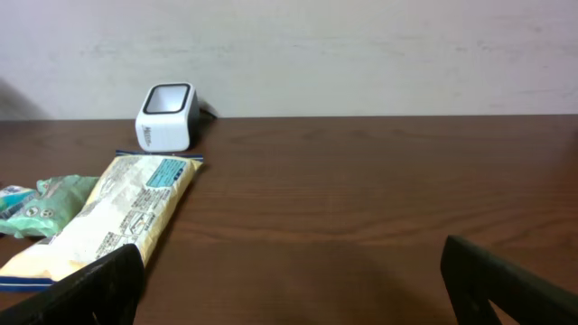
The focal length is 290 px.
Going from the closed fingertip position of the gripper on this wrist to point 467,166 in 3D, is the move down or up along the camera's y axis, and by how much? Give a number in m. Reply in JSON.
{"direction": "up", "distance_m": 0.027}

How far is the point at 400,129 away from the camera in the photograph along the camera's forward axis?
1.793 feet

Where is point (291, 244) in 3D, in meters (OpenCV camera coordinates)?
(0.005, 0.090, 0.317)

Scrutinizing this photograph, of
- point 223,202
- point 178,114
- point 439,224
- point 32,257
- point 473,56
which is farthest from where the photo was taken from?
point 473,56

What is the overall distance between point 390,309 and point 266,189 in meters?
0.213

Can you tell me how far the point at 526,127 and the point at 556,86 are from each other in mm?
105

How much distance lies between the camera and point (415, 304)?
0.826ft

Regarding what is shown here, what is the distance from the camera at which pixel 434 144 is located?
1.610 feet

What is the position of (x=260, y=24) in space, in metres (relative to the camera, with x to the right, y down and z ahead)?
(-0.046, -0.244, 0.522)

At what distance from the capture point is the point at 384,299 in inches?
10.15

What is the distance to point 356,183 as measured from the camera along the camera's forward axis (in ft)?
1.333

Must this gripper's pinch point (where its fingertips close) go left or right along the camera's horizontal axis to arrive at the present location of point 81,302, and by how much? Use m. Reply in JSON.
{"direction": "left", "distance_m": 0.046}

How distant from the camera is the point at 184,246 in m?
0.319

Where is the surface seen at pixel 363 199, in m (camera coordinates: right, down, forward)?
(0.099, 0.049, 0.377)

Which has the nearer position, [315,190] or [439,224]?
[439,224]

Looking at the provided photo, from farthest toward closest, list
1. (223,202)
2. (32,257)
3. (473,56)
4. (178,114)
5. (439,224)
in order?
1. (473,56)
2. (178,114)
3. (223,202)
4. (439,224)
5. (32,257)

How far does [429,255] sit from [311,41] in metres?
0.405

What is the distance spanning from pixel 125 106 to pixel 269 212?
0.457 metres

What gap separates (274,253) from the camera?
1.010 feet

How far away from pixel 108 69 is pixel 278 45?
0.348 m

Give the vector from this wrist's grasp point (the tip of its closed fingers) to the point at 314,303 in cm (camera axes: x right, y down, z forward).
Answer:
(2.5, 9.1, 16.2)

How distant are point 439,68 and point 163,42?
0.519m

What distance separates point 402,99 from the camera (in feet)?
1.906

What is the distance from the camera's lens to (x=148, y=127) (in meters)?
0.484

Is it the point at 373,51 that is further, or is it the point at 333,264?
the point at 373,51

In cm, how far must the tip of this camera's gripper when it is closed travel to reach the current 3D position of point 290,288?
19.5

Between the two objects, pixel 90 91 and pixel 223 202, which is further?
pixel 90 91
